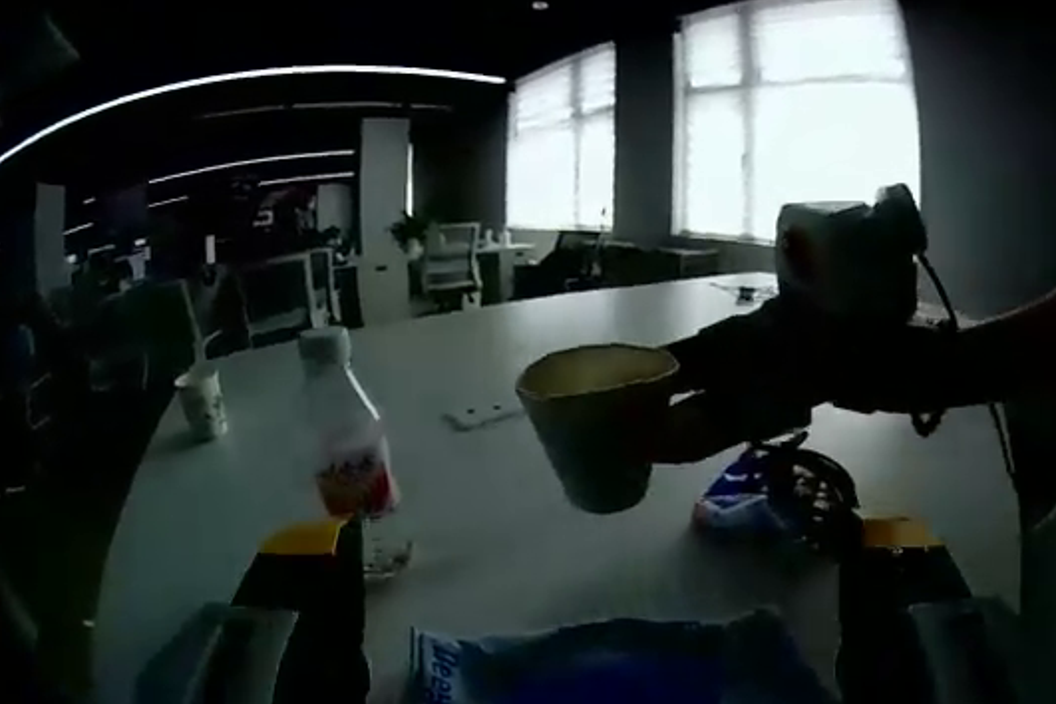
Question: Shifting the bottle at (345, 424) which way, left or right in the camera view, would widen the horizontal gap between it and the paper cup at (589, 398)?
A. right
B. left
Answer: B.

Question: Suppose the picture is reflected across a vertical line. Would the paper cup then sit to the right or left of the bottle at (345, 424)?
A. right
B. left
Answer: B.

